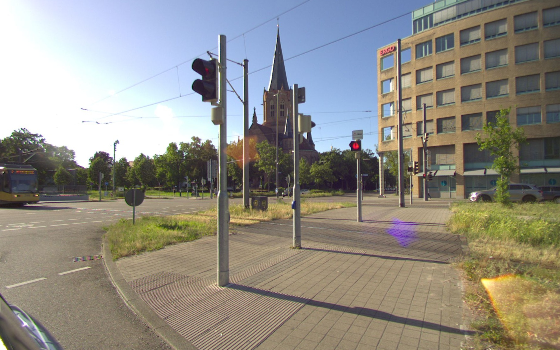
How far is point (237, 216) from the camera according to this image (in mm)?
13710

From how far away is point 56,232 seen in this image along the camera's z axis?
31.3 feet

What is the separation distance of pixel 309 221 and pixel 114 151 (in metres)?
71.6

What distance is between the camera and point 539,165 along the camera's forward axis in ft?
113

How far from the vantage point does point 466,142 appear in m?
38.2

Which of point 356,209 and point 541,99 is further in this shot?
point 541,99

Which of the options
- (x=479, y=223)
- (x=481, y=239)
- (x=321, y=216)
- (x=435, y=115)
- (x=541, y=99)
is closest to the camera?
(x=481, y=239)

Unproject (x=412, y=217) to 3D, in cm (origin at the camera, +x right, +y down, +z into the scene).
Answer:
(538, 169, 1255)

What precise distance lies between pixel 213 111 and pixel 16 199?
2760cm

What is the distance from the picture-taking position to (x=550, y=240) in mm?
6948

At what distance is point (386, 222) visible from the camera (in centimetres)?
1137

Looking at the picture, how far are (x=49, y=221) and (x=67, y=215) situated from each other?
3264 mm

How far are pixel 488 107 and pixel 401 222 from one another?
34.3 m

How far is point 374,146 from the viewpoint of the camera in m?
58.0

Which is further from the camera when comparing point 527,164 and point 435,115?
point 435,115

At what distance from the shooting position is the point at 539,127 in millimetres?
34066

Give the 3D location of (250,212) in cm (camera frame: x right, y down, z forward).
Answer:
(-130, 163, 1389)

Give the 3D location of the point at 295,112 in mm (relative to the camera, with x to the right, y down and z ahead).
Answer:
(354, -1336, 6846)

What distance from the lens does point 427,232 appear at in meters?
8.71

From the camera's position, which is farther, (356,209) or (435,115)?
(435,115)

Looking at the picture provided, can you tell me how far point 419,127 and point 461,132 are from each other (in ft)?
17.7

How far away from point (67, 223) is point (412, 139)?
4139cm

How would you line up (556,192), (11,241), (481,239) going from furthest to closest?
(556,192) > (11,241) > (481,239)
